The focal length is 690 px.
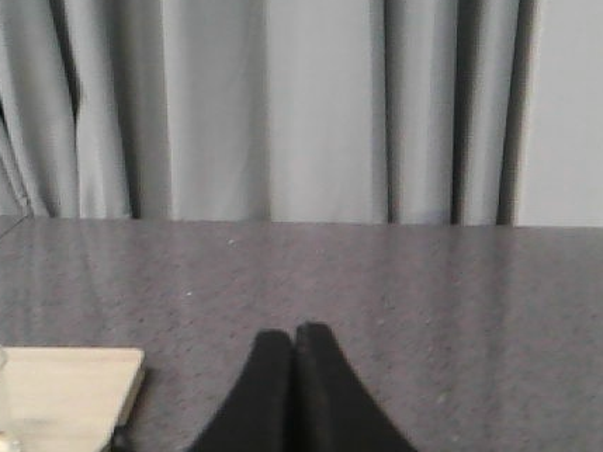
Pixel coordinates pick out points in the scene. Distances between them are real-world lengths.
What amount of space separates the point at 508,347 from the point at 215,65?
41.9cm

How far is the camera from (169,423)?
44.7cm

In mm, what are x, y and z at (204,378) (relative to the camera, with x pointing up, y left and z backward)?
(-108, 69, -496)

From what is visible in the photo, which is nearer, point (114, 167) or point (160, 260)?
point (160, 260)

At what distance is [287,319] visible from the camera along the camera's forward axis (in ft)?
1.896

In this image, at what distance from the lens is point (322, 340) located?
0.109 metres

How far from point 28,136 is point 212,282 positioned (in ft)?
0.967

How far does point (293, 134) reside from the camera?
773 millimetres

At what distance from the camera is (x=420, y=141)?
2.486ft

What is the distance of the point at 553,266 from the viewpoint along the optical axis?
687mm

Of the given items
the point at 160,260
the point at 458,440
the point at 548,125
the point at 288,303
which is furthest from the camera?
the point at 548,125

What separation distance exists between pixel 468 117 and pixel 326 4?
7.89 inches

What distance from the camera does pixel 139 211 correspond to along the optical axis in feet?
2.685

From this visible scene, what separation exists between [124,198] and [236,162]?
0.455ft

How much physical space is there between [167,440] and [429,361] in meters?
0.200

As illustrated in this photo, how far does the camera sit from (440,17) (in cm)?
70.2

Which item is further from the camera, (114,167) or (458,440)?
(114,167)

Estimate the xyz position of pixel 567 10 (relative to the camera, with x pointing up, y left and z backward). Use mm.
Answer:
(222, -273, -703)

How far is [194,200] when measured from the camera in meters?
0.795

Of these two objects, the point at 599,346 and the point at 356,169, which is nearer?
the point at 599,346

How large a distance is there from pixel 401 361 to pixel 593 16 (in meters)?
0.431

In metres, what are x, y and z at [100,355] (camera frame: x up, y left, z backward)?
(-0.090, 0.140, -0.487)

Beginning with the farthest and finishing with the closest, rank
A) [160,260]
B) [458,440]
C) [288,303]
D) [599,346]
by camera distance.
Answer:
[160,260] → [288,303] → [599,346] → [458,440]
